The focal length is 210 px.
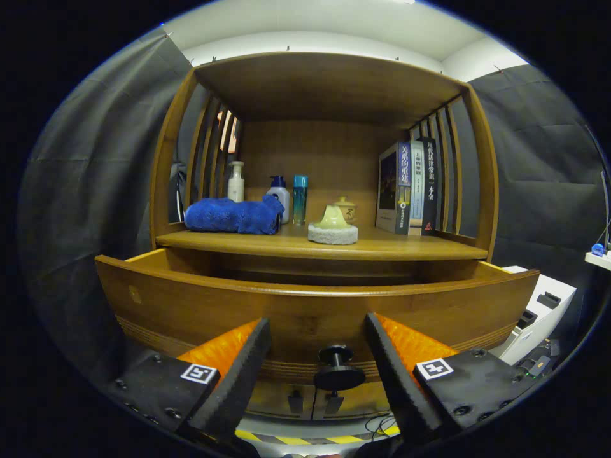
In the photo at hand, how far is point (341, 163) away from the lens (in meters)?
0.602

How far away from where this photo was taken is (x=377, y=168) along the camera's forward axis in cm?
59.6

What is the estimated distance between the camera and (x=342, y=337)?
144mm

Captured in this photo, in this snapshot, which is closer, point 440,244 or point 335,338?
point 335,338

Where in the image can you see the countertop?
(388,245)

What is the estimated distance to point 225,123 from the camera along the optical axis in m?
0.472

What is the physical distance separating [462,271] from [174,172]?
4.432 ft

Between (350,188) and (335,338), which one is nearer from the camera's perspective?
(335,338)

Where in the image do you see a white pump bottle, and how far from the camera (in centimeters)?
(236,183), 54.0 centimeters

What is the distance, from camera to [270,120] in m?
0.595

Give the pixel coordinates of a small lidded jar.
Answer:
(345,210)

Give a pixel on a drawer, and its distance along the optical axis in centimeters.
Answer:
[312, 311], 14.3 centimeters

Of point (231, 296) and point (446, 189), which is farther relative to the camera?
point (446, 189)

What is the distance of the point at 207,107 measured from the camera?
35.9 centimetres

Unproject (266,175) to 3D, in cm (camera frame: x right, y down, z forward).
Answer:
(-12.1, -19.2, 62.4)

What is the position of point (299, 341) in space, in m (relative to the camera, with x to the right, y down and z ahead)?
(-0.006, 0.103, 0.145)

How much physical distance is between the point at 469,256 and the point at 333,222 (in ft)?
0.775

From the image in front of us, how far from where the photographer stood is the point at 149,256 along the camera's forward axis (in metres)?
0.240

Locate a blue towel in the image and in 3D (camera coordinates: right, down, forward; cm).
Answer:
(232, 216), at (-12.4, -2.5, 33.9)

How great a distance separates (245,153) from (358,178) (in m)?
0.367

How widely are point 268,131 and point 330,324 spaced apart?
65.7 centimetres

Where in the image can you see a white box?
(540,315)

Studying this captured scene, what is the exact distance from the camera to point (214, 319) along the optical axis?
147mm
